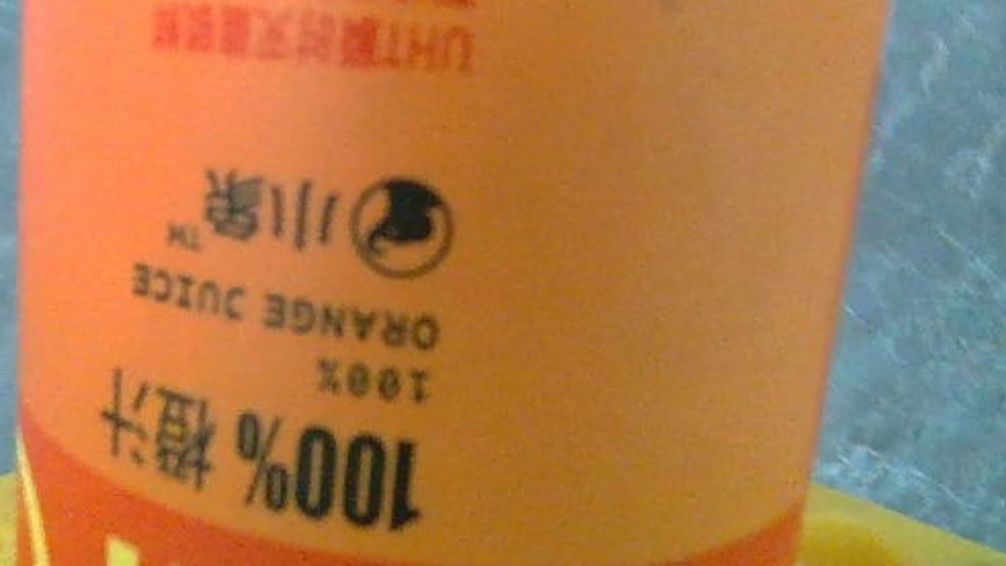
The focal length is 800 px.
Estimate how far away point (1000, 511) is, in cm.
19.0
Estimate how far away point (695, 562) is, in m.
0.052
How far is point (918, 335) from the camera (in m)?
0.203
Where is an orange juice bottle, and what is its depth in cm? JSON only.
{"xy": [439, 169], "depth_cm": 4.7}
